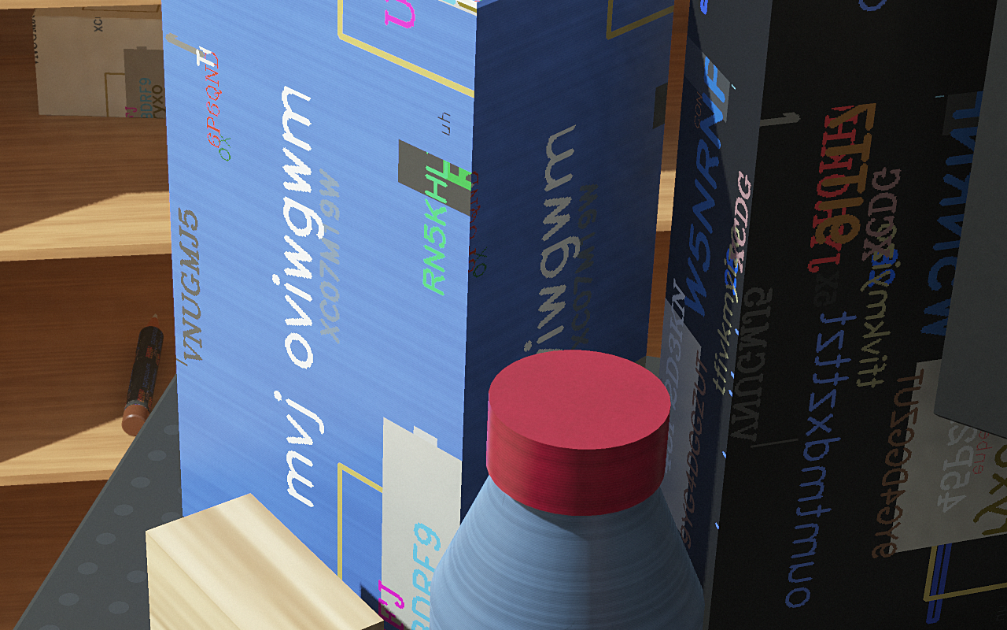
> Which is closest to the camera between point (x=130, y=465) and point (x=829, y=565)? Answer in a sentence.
Between point (x=829, y=565) and point (x=130, y=465), the nearer to the camera turns out to be point (x=829, y=565).
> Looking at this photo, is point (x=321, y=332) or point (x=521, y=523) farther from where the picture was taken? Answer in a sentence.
Of point (x=321, y=332) and point (x=521, y=523), the one with the larger depth is point (x=321, y=332).
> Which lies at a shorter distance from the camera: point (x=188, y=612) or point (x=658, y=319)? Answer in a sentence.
For point (x=188, y=612) versus point (x=658, y=319), closer to the camera is point (x=188, y=612).
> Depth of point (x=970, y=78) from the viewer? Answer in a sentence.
Measured from the camera, point (x=970, y=78) is 18.2 in away.
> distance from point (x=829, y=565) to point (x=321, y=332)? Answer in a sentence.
Measured point to point, point (x=829, y=565) and point (x=321, y=332) are 4.8 in apart.
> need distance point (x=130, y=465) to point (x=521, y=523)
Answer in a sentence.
Taking depth into account, point (x=130, y=465) and point (x=521, y=523) are 9.1 in apart.
